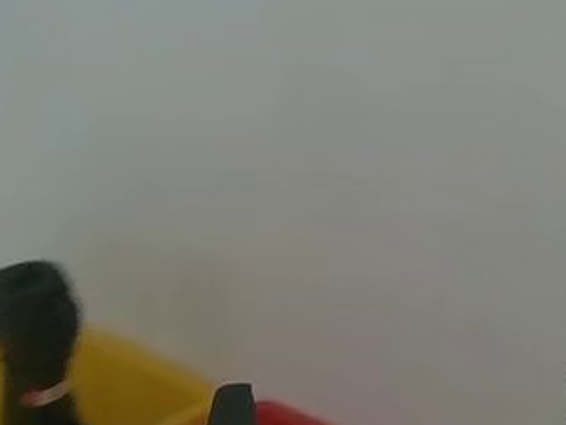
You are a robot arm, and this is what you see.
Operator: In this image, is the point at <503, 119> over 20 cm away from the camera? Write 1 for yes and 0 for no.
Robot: 1
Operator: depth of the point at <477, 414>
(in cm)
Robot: Maybe 43.2 cm.
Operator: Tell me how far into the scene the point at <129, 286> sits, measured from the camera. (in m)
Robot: That's 0.601 m.
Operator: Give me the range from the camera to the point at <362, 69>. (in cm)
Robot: Roughly 43.1 cm from the viewpoint.
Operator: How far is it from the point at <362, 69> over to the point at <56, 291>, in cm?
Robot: Straight line: 21.9 cm.
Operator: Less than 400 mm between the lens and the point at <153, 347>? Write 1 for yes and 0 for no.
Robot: 0
